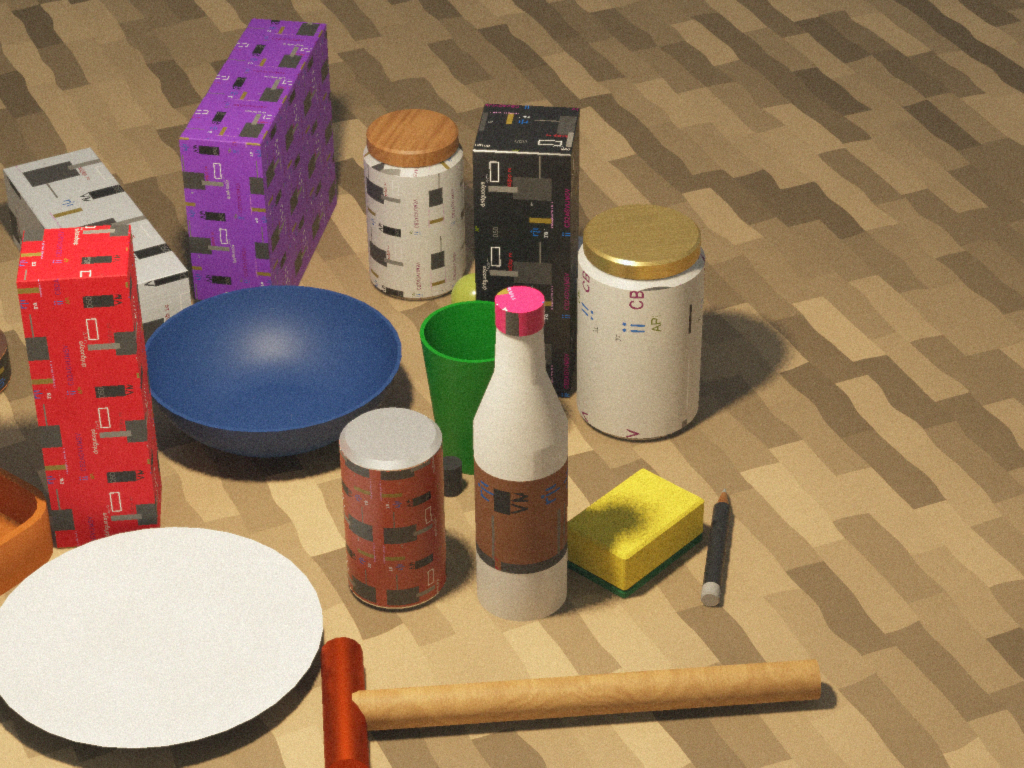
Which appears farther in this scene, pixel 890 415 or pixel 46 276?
pixel 890 415

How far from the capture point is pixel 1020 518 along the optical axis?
1.597m

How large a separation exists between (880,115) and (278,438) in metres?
0.741

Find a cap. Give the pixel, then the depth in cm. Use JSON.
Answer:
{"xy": [452, 476], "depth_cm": 161.1}

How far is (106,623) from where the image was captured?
4.947ft

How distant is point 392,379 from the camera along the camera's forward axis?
1.645 m

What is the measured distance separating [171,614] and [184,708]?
0.303ft

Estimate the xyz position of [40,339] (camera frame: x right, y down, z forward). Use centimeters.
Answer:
(-30.2, -2.9, 148.0)

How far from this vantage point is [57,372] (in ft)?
4.907

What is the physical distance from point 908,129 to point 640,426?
21.16 inches

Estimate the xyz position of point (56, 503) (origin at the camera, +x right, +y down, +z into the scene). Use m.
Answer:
(-0.307, 0.080, 1.555)

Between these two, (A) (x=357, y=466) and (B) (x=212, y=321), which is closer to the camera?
(A) (x=357, y=466)

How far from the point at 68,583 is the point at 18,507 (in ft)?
0.291

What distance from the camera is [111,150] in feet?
6.681

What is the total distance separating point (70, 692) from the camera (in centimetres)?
145.1

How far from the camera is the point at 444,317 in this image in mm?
1631

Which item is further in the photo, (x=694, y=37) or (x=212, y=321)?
(x=694, y=37)

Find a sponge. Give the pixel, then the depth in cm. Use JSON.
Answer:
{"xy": [634, 532], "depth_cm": 153.0}

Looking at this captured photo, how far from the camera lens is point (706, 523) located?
1595 millimetres
